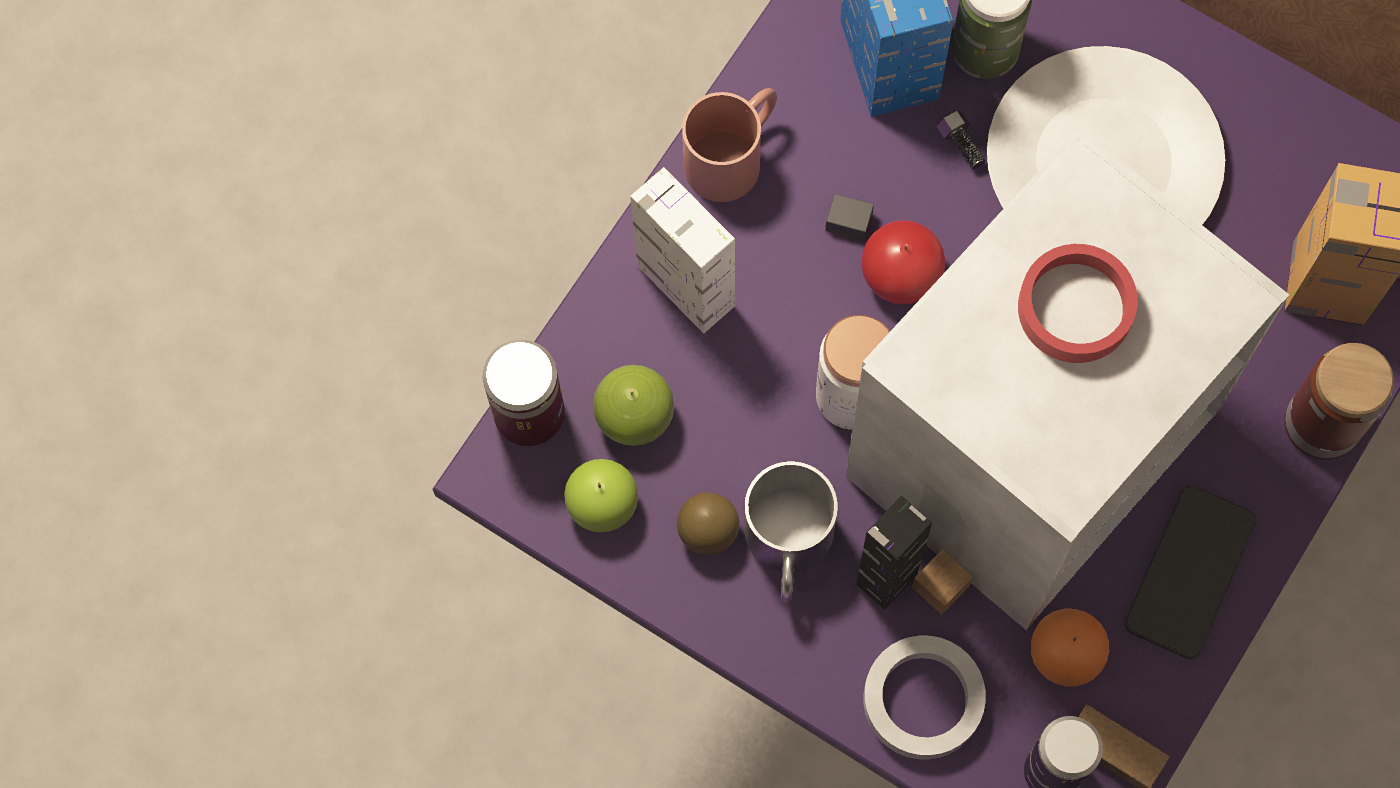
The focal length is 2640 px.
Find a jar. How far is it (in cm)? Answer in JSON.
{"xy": [1339, 401], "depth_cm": 229.7}
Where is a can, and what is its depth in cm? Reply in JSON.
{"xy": [1064, 754], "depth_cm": 221.8}
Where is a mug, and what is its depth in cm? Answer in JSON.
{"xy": [790, 519], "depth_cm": 241.5}
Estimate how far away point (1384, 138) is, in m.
2.52
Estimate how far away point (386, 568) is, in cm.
327.7
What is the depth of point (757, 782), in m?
3.19
